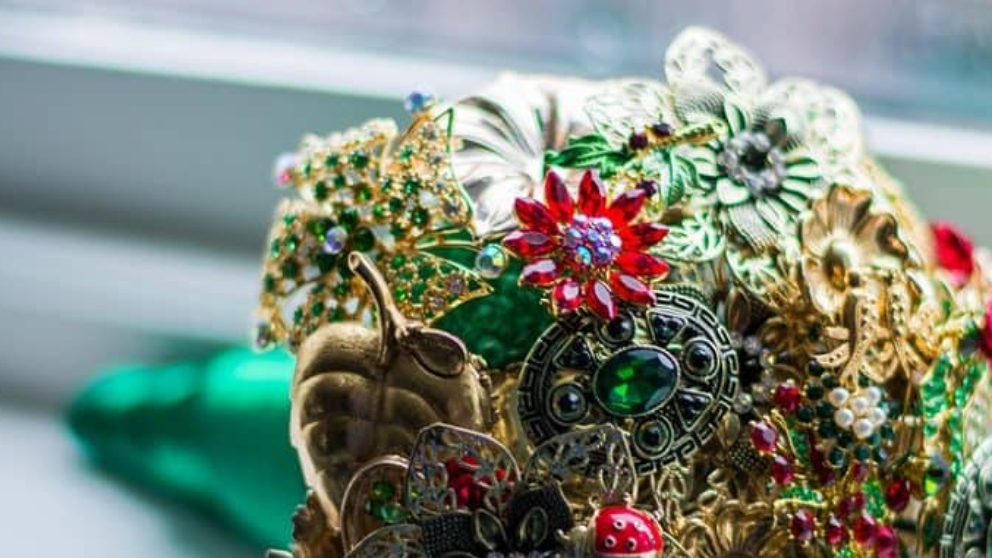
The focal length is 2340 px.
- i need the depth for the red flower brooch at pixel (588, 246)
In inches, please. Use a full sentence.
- In camera coordinates, the red flower brooch at pixel (588, 246) has a depth of 20.8 inches.
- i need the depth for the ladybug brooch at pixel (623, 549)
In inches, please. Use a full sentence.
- In camera coordinates, the ladybug brooch at pixel (623, 549) has a depth of 20.5 inches.
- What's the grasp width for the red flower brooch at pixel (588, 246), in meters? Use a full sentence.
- For the red flower brooch at pixel (588, 246), the width is 0.036 meters.
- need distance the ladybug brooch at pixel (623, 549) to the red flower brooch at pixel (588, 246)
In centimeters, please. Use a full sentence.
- From the ladybug brooch at pixel (623, 549) to the red flower brooch at pixel (588, 246) it is 6.9 centimeters.
